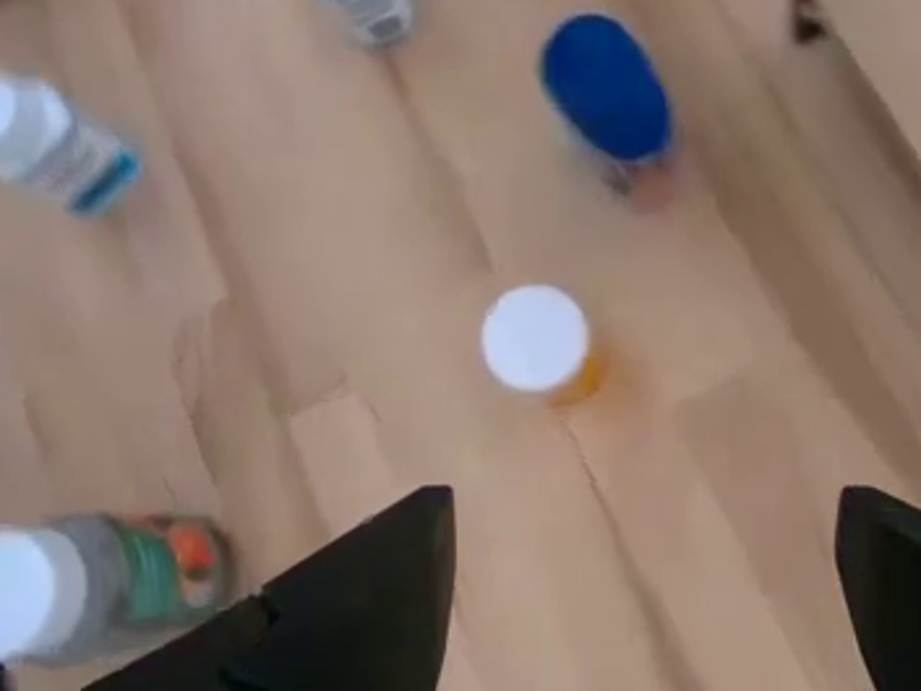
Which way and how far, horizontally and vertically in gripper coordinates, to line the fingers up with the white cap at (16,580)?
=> left by 22.7 cm, down by 13.3 cm
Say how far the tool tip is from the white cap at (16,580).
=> 31.8 cm
